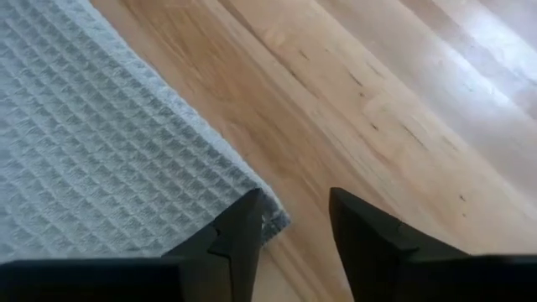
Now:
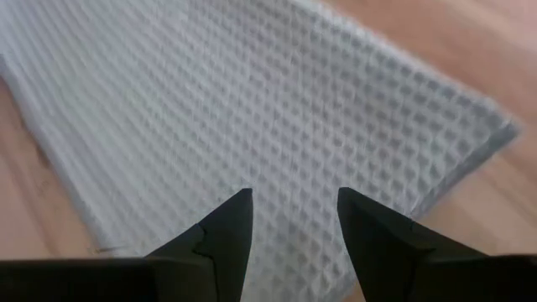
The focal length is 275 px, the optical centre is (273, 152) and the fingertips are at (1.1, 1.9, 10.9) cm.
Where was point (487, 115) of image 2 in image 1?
[265, 200]
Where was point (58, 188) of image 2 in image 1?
out of view
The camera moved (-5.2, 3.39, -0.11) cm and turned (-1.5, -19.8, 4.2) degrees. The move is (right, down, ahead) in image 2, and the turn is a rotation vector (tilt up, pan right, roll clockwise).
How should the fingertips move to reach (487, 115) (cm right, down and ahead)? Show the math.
In image 1: (265, 200)
Lens distortion: small
Without the rotation = (265, 200) rotated by (1.5, 19.8, -4.2) degrees = (366, 192)
Shift in x = 366 - 487 = -121 px
Pixels from centre = 366 - 273 = 93 px
Depth = (focal length · move right - pixels from centre · move ahead) / shift = (275 · (-5.2) - 93 · (-0.11)) / (-121) = (-1430 - (-10.23)) / (-121) = -1419.77 / (-121) = 11.7 cm
Right of the camera = (x - centre x) · depth / focal length = (487 - 273) · 11.7 / 275 = 9.1 cm
Down from the camera = (y - centre y) · depth / focal length = (115 - 152) · 11.7 / 275 = -1.6 cm
Offset = (right, down, depth) - fingertips = (9.1, -1.6, 11.7) - (1.1, 1.9, 10.9) = (8.0, -3.5, 0.8) cm
If I closed now, would that point be between the fingertips? no
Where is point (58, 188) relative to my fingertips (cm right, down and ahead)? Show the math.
In image 1: out of view, so can't triangulate
Estimated depth ≈ 17.2 cm
Right of the camera ≈ -13.7 cm
Down from the camera ≈ 2.3 cm
Offset = (right, down, depth) - fingertips = (-13.7, 2.3, 17.2) - (1.1, 1.9, 10.9) = (-14.8, 0.4, 6.3) cm
If I closed now, would that point be between the fingertips? no
